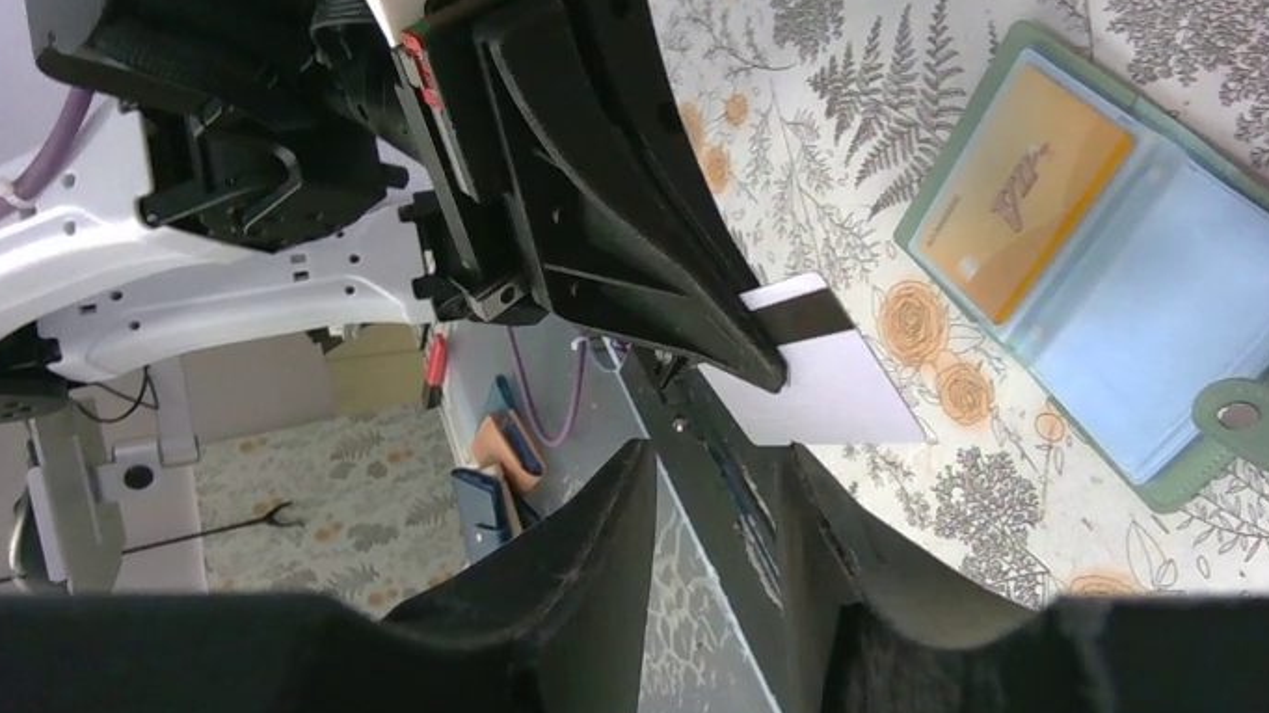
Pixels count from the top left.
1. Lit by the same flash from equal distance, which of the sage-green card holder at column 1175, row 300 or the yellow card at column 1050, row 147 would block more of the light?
The sage-green card holder.
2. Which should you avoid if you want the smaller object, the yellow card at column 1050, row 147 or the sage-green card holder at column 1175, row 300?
The sage-green card holder.
